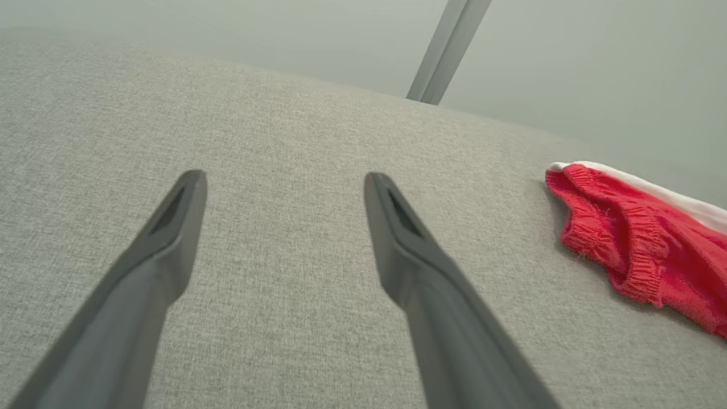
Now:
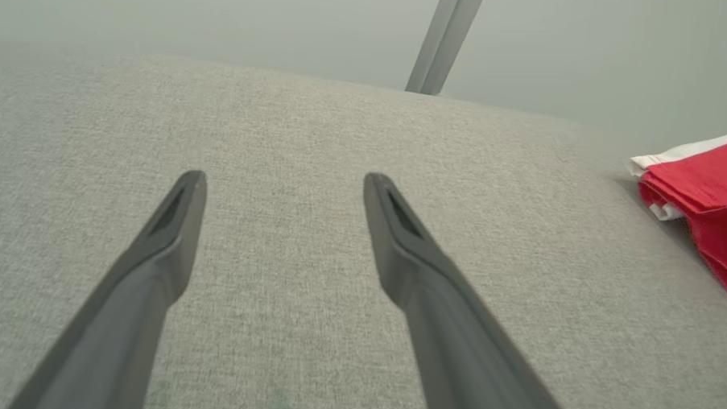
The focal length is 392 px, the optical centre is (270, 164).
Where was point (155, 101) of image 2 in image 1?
[173, 88]
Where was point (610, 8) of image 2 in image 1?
[605, 33]
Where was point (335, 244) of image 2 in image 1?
[322, 215]
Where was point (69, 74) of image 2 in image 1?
[98, 61]
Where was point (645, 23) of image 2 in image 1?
[638, 49]
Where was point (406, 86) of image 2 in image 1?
[407, 94]
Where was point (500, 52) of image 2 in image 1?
[498, 69]
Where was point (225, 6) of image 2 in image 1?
[240, 11]
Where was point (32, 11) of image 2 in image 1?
[59, 4]
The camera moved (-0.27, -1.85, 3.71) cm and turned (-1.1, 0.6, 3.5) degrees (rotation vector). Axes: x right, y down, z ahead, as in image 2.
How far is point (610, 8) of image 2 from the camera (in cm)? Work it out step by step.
Match in image 1: (605, 33)
Lens distortion: too large to triangulate
Depth ≈ 64.5 cm
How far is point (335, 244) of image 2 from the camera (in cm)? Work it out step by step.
Match in image 1: (322, 215)
Lens distortion: small
Corrected for the turn = (322, 215) rotated by (1.1, -0.6, -3.5) degrees = (320, 204)
Shift in y = 204 - 244 = -40 px
Pixels from centre = 204 - 164 = 40 px
Depth = (focal length × move down - pixels from centre × move ahead) / shift = (392 × (-1.85) - 40 × 3.71) / (-40) = (-725.2 - 148.4) / (-40) = -873.6 / (-40) = 21.8 cm
